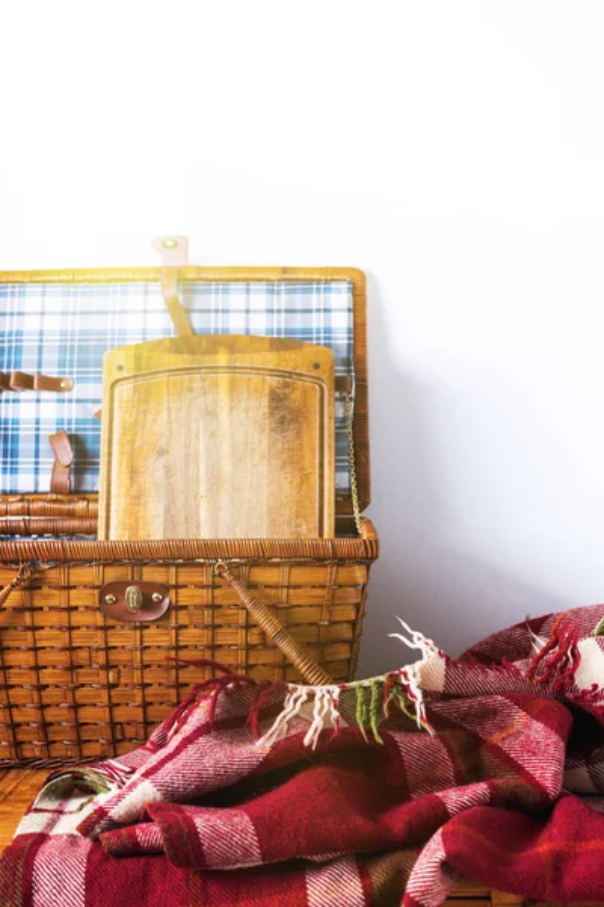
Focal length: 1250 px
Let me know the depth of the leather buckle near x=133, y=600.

1.2 m

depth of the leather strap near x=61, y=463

1.5 m

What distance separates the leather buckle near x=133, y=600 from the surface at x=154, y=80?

0.7 m

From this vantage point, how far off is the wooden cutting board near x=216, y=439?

1.4 m

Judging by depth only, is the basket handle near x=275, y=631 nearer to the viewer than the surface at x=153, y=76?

yep

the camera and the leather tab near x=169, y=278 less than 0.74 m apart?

nope

